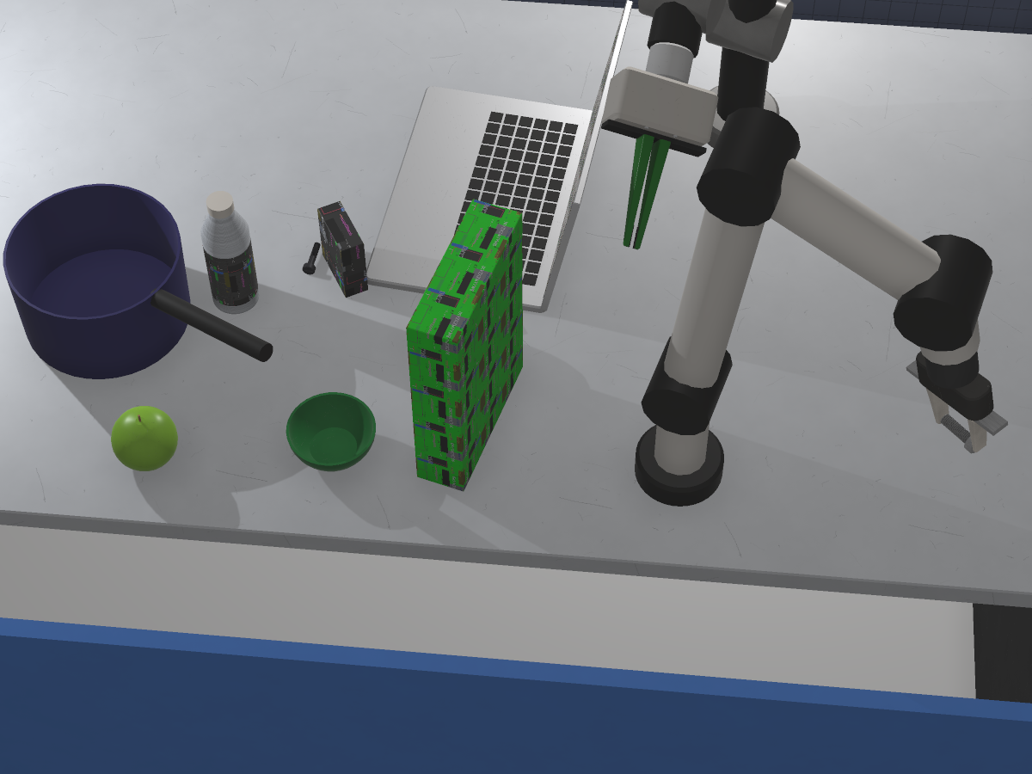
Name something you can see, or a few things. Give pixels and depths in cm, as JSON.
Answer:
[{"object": "box", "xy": [342, 248], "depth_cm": 248.9}, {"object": "laptop", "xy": [494, 169], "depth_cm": 265.8}]

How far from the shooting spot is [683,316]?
7.076 feet

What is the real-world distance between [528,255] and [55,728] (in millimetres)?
772

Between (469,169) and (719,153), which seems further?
(469,169)

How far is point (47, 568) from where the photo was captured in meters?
3.063

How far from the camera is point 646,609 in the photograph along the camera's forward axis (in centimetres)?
301.9

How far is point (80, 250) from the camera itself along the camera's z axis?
258.5cm

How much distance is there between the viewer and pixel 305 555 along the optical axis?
307.4cm

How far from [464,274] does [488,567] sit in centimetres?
91.2

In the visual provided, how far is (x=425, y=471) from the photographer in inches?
94.06

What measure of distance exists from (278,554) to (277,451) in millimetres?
673

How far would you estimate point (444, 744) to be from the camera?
2.260 metres

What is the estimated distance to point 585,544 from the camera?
2352mm

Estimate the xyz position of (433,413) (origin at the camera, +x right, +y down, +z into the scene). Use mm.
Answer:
(-88, 28, 2292)

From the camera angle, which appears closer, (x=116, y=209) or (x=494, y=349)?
(x=494, y=349)

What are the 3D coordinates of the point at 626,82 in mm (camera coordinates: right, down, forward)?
(122, -335, 2385)

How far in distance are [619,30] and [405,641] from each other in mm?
936

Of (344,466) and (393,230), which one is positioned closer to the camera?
(344,466)
